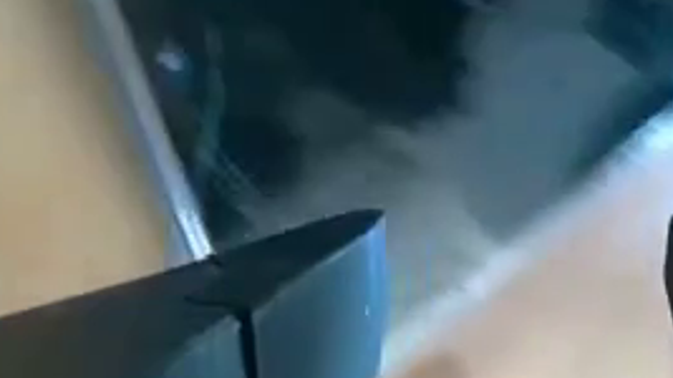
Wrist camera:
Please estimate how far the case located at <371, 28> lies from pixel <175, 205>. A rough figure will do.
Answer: 0.05 m
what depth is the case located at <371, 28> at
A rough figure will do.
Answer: 0.14 m
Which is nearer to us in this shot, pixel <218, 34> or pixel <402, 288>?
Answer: pixel <218, 34>
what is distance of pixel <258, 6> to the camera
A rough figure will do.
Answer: 0.13 m
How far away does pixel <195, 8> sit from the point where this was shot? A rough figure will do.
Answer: 0.12 m
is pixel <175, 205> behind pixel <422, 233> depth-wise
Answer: nope
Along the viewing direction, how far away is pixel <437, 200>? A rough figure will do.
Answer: 0.16 m
